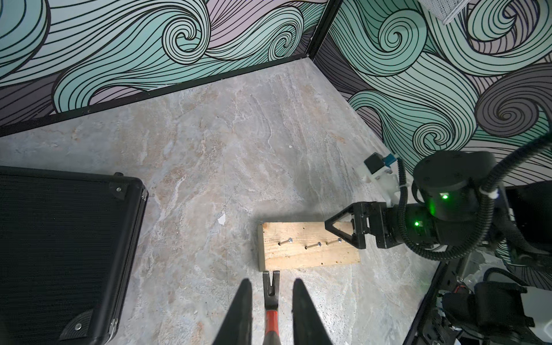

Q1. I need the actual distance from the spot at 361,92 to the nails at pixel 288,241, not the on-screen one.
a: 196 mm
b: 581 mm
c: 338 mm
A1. b: 581 mm

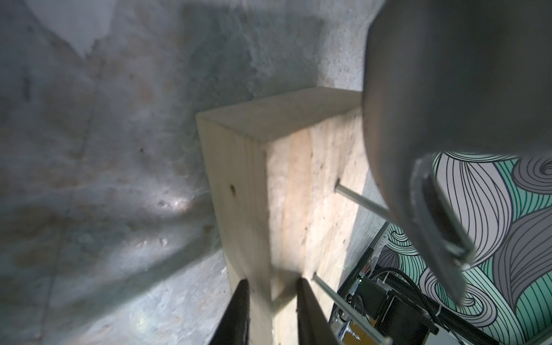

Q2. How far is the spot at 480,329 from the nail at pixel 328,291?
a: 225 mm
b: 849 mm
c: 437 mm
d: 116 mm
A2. b: 849 mm

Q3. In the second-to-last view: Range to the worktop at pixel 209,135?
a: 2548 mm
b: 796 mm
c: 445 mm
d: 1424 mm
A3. c: 445 mm

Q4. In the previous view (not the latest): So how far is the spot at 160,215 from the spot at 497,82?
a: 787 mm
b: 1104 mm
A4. a: 787 mm

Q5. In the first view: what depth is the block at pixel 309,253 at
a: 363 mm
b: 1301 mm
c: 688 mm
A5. a: 363 mm

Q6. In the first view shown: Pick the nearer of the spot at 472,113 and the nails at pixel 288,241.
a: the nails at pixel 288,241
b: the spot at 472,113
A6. a: the nails at pixel 288,241

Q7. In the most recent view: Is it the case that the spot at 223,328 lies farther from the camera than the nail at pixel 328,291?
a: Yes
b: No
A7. b: No

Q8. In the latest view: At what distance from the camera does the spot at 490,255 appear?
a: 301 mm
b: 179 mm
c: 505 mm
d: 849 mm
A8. c: 505 mm

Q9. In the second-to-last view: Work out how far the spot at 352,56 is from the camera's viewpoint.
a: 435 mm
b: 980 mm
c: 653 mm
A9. c: 653 mm

